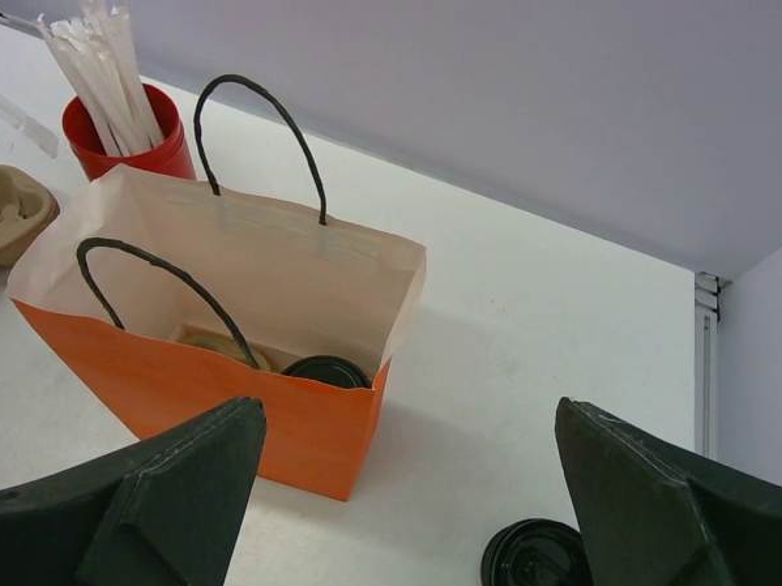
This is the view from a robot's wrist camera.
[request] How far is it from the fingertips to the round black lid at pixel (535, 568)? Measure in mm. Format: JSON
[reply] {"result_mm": 357}
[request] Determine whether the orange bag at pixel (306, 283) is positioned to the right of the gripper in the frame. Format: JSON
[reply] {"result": false}
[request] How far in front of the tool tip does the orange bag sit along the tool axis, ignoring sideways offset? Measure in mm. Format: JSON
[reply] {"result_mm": 198}
